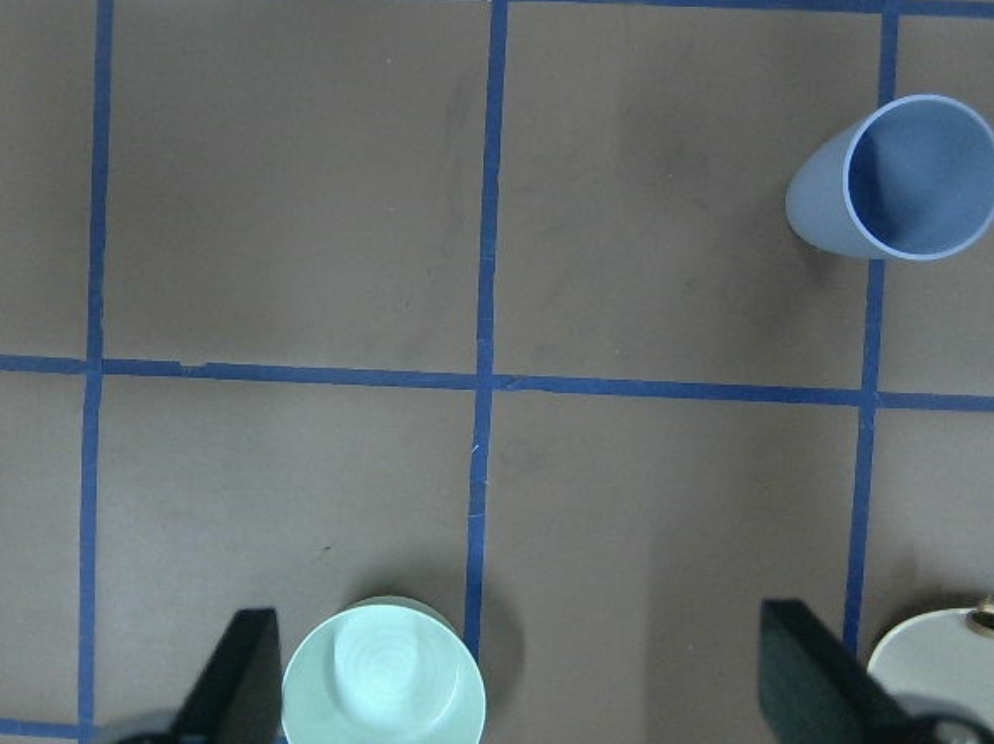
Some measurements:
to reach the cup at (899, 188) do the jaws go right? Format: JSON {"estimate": true}
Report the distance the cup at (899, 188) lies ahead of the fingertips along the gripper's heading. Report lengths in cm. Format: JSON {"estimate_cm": 30.9}
